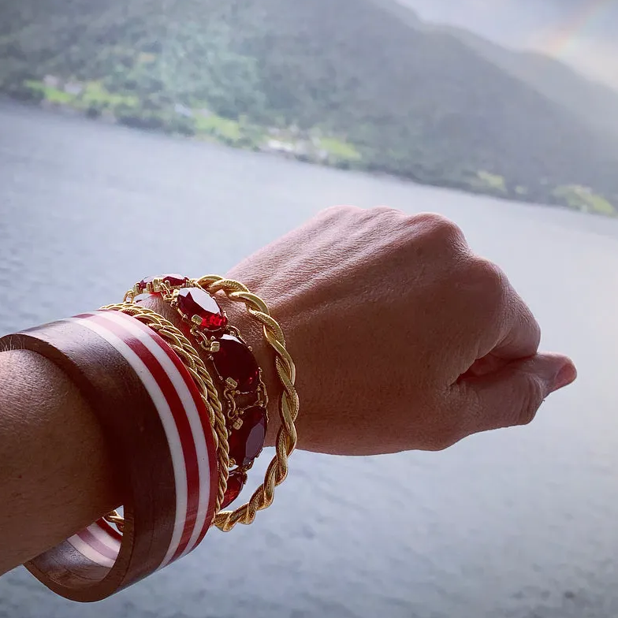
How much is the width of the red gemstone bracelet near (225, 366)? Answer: approximately 0.5 in
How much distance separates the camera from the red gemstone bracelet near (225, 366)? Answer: approximately 15.0 in
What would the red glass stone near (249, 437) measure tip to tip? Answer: approximately 0.7 in
